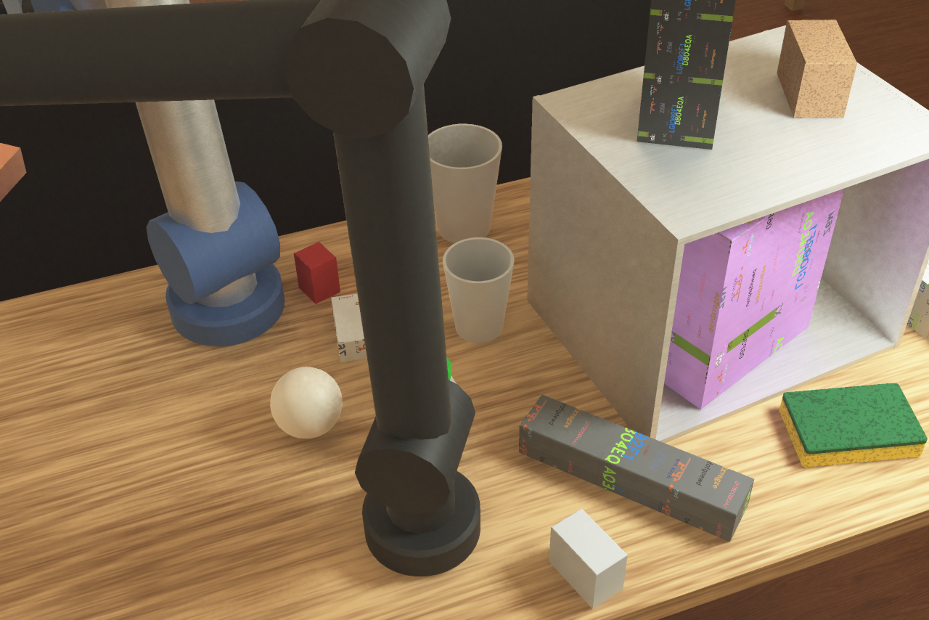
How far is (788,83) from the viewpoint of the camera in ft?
3.303

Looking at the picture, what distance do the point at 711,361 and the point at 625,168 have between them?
20.6 cm

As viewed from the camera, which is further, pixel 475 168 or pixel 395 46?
pixel 475 168

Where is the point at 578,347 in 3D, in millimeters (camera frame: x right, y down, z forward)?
(112, 37, 1110)

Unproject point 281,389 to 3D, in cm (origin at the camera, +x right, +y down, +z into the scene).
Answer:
(-16.7, 7.2, 102.2)

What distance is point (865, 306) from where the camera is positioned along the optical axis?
1.149 metres

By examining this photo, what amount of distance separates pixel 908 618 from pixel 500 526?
1177 mm

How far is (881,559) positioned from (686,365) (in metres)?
1.106

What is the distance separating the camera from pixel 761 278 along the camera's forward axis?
3.296 ft

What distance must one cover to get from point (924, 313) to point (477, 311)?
0.450m

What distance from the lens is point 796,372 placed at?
1.099m

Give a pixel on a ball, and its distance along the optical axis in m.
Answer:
(306, 402), 1.012 m

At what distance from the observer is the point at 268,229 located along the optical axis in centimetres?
111.2

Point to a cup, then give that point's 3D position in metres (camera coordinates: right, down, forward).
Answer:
(464, 186), at (0.000, -0.132, 1.199)

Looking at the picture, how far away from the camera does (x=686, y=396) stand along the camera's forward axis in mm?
1071

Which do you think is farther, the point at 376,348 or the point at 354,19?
the point at 376,348

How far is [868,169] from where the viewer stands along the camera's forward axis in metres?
0.933

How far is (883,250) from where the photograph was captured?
109.8 centimetres

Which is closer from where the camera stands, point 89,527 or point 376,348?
point 376,348
